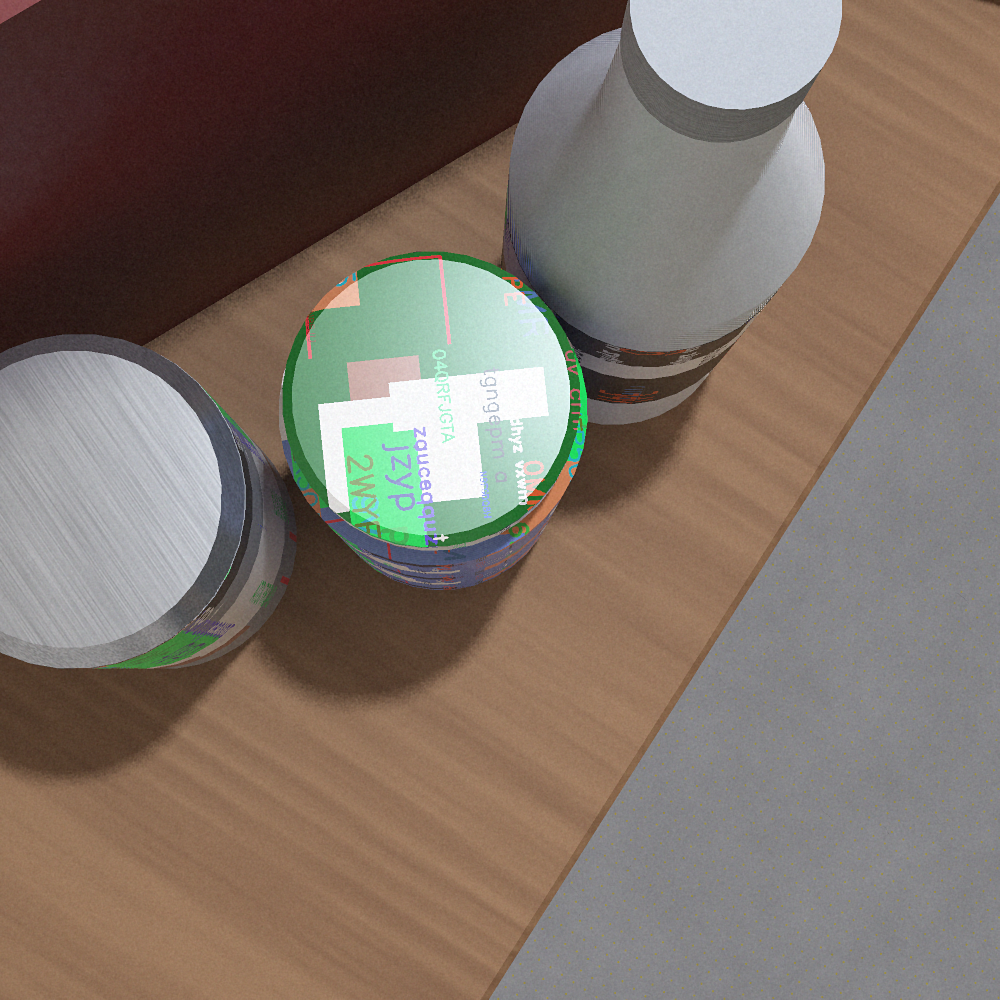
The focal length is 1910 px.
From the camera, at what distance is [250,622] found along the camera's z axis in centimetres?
45.7

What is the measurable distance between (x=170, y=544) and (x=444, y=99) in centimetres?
13.6

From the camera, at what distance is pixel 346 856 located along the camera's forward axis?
48.5 cm

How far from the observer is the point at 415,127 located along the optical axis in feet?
1.48

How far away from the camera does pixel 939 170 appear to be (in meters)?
0.50

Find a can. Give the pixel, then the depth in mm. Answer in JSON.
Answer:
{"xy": [130, 512], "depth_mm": 370}

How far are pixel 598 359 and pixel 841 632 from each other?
93.8 centimetres

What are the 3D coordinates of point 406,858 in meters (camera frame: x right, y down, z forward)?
(-0.024, 0.091, 0.485)

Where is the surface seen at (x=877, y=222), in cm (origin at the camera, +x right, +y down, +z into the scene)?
(9.9, -7.3, 50.2)

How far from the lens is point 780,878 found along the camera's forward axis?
1.29m

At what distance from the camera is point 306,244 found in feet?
1.62

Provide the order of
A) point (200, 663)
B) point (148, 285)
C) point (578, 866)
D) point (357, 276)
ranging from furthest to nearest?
point (578, 866), point (200, 663), point (148, 285), point (357, 276)

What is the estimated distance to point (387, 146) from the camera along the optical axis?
453mm

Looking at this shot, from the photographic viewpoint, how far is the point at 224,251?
45.7 centimetres

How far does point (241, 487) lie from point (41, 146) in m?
0.08

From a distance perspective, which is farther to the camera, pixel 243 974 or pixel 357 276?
pixel 243 974

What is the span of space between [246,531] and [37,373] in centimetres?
5.1

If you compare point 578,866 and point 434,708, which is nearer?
point 434,708
